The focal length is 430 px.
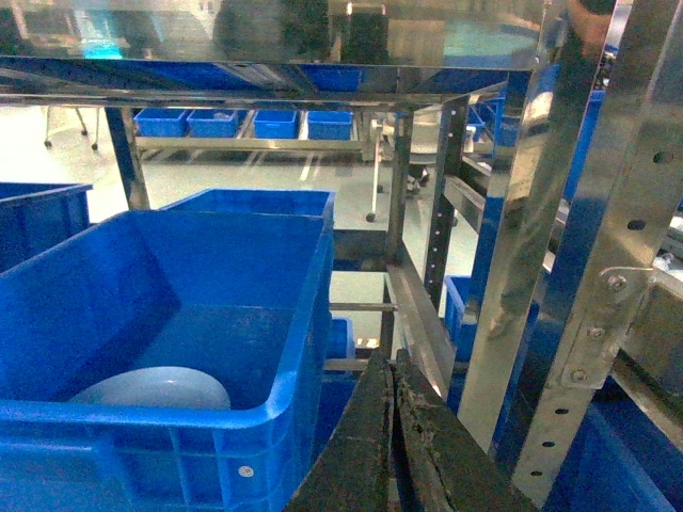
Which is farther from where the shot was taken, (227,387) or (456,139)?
(456,139)

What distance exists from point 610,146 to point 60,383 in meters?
0.622

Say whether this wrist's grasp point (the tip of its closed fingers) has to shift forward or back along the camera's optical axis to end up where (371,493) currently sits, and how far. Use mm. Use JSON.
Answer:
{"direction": "back", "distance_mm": 40}

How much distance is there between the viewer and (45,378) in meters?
0.493

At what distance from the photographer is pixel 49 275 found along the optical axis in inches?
19.37

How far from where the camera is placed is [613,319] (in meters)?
0.360

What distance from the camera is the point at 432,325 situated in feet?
2.606

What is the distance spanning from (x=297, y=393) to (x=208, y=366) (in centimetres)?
32.1

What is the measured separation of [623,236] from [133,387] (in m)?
0.519

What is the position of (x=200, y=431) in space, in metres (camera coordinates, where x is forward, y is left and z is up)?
(0.259, 0.090, -0.102)

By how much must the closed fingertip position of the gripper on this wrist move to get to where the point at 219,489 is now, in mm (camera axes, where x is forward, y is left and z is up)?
(181, 94, -126)

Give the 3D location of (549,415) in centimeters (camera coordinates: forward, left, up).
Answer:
(42.2, -19.9, -15.0)

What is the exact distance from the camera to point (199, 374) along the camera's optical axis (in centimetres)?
52.7

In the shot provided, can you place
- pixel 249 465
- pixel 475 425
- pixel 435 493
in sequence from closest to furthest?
pixel 435 493 → pixel 249 465 → pixel 475 425

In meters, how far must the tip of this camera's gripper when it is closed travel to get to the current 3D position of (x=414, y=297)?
0.820

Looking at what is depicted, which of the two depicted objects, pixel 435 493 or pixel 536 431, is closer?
pixel 435 493

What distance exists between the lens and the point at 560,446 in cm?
44.6

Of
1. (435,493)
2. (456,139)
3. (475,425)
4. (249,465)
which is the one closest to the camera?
(435,493)

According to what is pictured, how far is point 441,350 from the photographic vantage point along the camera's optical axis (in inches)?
28.31

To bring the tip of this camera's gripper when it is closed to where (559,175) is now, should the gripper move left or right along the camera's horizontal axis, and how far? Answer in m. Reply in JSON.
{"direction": "right", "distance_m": 0.133}

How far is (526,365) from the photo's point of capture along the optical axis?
416 millimetres

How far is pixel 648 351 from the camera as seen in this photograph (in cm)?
34.5

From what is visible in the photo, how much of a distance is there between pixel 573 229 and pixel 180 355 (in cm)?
50.8

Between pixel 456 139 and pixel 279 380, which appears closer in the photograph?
pixel 279 380

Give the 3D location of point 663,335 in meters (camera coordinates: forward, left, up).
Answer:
(0.329, -0.244, -0.055)

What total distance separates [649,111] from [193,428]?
0.349 meters

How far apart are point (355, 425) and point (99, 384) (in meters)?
0.523
